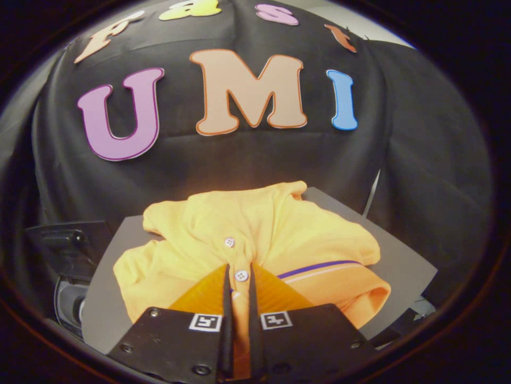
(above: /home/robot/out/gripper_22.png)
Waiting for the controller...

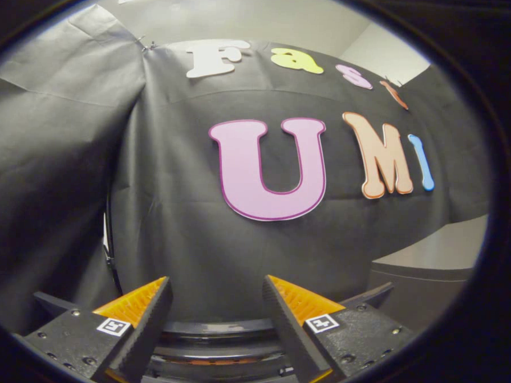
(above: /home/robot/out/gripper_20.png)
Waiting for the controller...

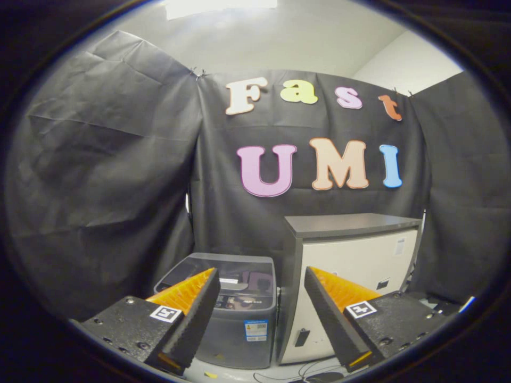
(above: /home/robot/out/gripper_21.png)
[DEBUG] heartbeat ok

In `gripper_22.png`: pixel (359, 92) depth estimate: 46.5 centimetres.
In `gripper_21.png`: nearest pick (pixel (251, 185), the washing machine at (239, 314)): The washing machine at (239, 314).
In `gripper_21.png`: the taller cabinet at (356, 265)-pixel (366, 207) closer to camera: The taller cabinet at (356, 265).
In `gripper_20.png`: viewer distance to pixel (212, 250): 40.4 centimetres.
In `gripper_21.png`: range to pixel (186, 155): 78.2 centimetres.
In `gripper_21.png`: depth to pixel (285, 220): 56.3 centimetres.
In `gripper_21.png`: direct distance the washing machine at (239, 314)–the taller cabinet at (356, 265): 31.0 centimetres.
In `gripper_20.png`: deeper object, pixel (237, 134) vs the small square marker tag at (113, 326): Pixel (237, 134).
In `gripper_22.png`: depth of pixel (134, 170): 41.9 centimetres.
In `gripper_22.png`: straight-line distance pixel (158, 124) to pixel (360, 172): 74.8 centimetres.
